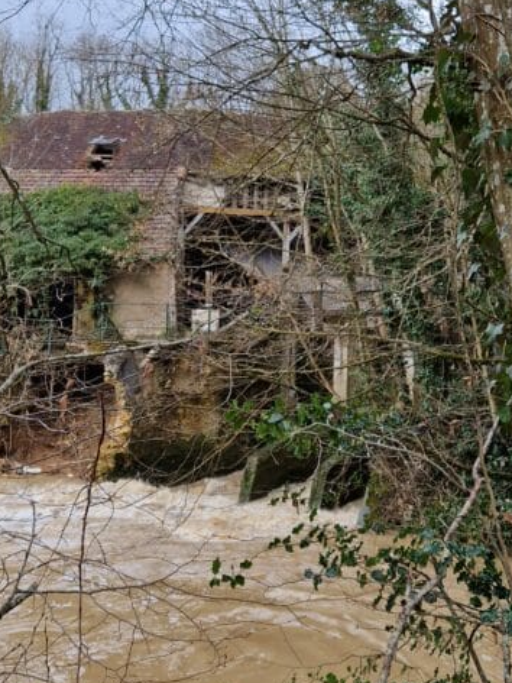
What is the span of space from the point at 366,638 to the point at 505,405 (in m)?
5.32

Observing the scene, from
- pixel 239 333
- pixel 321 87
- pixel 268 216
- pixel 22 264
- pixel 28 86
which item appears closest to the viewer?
pixel 321 87

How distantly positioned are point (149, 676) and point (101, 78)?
4.86 metres

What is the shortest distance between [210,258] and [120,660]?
10114mm

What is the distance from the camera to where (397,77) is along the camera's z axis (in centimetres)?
604

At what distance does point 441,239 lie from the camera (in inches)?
267

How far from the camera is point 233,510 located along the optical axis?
13.3m

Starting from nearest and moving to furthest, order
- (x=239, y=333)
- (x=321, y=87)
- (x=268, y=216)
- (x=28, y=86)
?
(x=321, y=87) → (x=239, y=333) → (x=268, y=216) → (x=28, y=86)

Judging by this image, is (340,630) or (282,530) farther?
(282,530)

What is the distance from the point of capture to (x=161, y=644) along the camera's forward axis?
7.51 m

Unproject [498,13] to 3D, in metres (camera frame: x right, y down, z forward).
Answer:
(0.78, -1.07, 2.87)

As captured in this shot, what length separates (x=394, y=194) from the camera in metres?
9.68

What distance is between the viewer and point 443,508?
4101 mm

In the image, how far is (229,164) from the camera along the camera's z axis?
850 cm

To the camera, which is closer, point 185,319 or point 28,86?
point 185,319

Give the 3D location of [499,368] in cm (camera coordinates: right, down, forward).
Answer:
(91, 10, 334)

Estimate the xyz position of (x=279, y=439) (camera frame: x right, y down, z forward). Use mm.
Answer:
(104, 439, 3969)

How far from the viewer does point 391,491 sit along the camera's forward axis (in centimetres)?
621

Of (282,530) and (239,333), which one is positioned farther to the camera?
(282,530)

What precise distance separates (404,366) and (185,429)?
7.58 m

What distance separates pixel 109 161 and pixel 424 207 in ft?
40.8

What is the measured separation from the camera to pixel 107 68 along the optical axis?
6.63 meters

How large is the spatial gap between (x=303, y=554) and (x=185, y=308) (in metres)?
5.89
